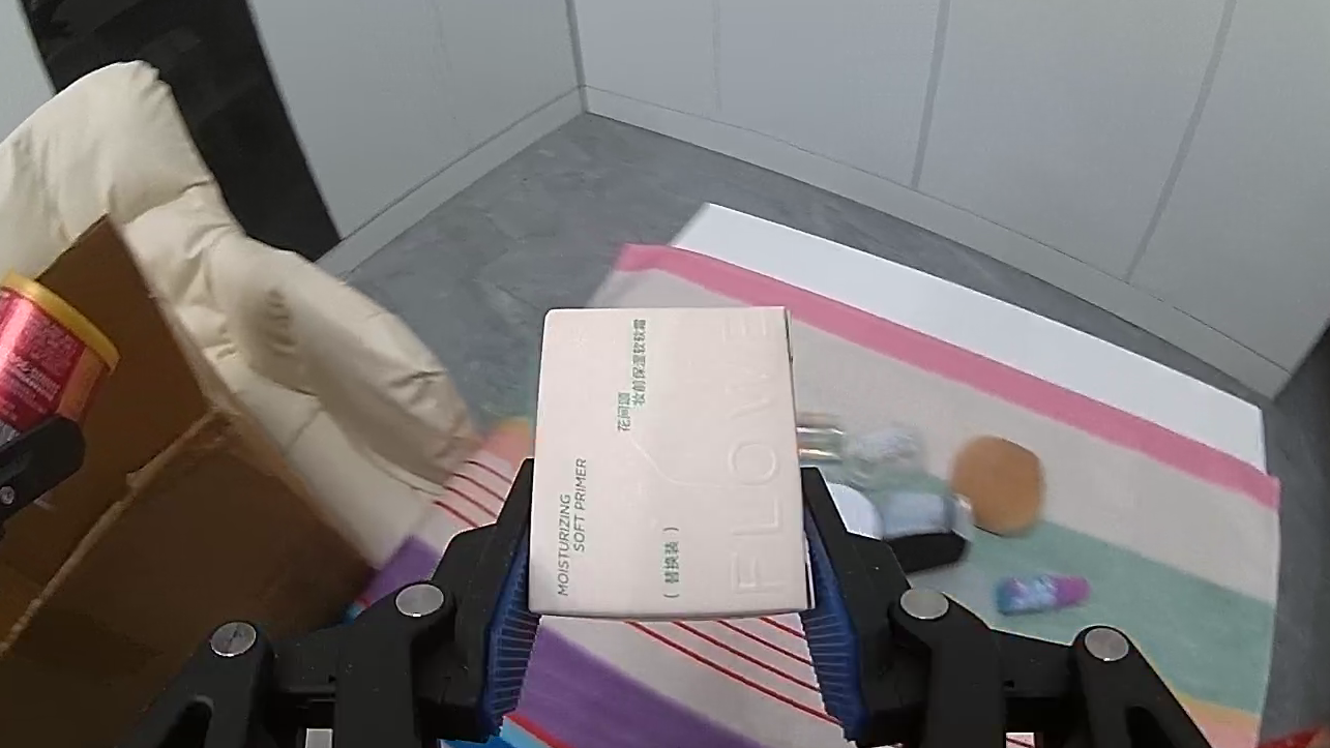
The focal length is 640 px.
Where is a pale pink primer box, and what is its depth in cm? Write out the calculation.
Location: (669, 507)
Edge pixels: (534, 465), (797, 462)
Span in the image = sqrt((797 - 534)^2 + (465 - 462)^2) = 263 px
True span: about 4.0 cm
Distance from the camera = focal length * true span / span in the image = 640 * 4.0 / 263 = 9.7 cm
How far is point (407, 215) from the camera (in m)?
1.343
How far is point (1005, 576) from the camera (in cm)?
31.5
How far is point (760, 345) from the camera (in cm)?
10.3
